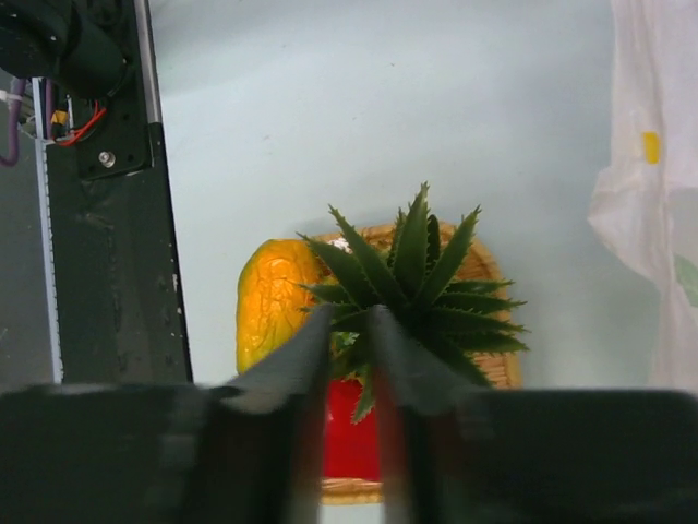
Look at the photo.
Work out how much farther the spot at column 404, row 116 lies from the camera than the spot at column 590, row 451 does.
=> 32.5 centimetres
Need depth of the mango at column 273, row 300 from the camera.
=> 28.7 centimetres
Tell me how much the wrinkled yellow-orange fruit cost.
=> I can't tell its price from a photo.
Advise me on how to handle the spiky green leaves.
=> Grip them gently from the sides and watch out for the jagged edges, which may be prickly.
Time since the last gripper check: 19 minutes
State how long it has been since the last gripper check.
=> 19 minutes.
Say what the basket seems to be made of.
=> Woven wicker or a similar plant fibre.
